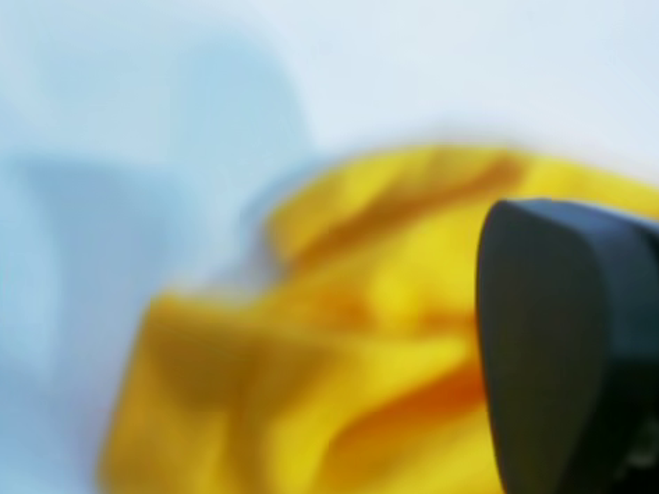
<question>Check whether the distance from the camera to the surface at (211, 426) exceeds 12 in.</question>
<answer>No.</answer>
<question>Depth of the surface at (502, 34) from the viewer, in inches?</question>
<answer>About 6.8 in.</answer>
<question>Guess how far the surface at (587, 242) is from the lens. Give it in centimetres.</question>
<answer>It's about 8.0 cm away.</answer>
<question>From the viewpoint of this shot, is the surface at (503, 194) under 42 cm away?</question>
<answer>Yes.</answer>
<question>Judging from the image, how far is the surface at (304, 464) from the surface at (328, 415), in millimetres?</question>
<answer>13 mm or so.</answer>
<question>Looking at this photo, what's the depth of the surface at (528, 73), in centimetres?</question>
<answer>It's about 17.4 cm away.</answer>
